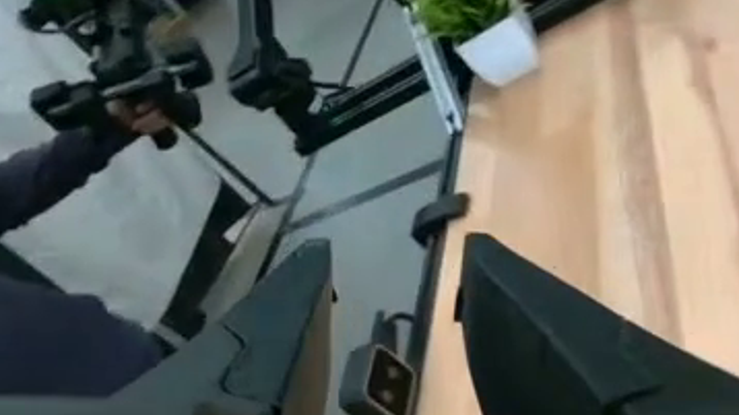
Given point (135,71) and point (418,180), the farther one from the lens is point (418,180).
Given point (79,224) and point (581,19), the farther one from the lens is point (79,224).
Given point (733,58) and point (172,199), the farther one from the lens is point (172,199).
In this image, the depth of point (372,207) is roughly 8 ft.
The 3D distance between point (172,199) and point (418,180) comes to 3 ft.
